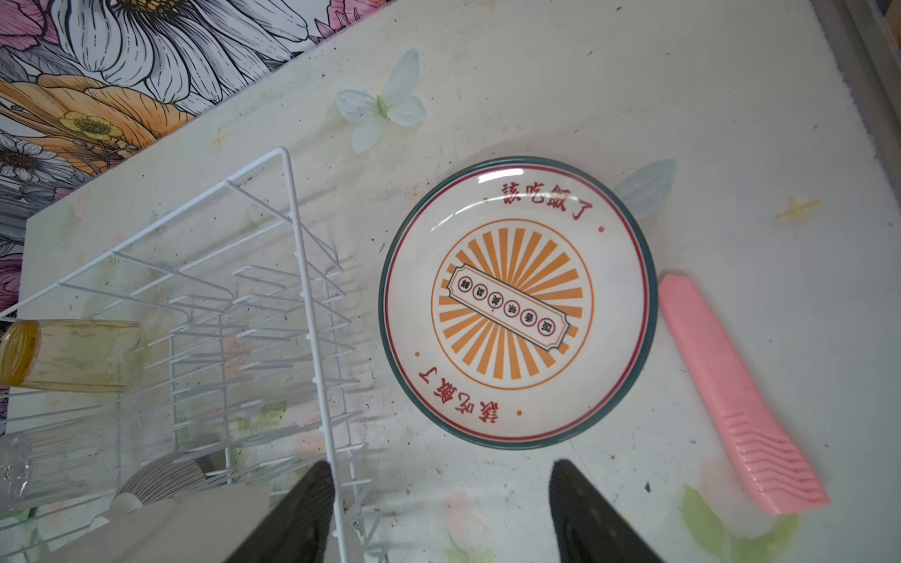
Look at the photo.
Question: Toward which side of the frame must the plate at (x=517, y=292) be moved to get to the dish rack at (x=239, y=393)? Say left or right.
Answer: left

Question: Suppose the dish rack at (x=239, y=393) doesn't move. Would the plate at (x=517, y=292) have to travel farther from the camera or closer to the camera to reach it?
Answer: farther

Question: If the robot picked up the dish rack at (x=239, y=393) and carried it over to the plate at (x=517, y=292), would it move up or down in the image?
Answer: up

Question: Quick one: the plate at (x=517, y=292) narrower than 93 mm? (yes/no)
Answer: no

